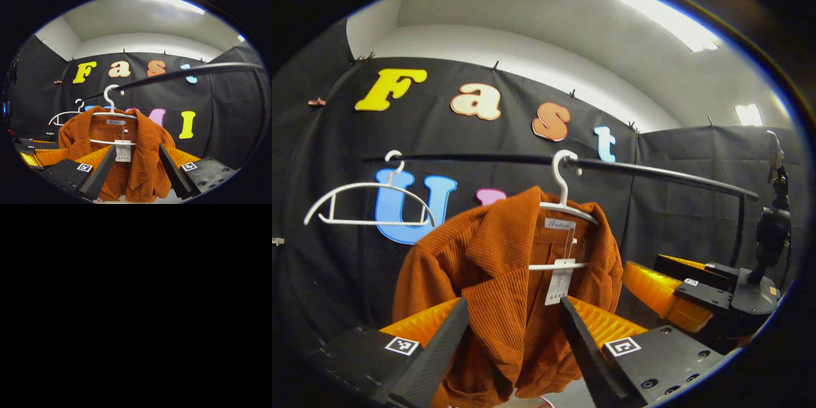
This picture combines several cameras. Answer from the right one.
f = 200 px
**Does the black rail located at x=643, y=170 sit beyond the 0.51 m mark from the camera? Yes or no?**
no

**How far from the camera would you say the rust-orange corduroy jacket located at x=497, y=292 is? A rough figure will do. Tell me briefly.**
About 0.18 m.

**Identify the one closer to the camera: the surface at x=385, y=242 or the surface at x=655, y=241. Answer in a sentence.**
I'd say the surface at x=385, y=242.

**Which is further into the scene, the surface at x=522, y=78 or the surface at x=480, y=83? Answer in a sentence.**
The surface at x=522, y=78 is further.

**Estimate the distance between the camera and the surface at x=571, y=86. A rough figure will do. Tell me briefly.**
1.40 m, roughly.

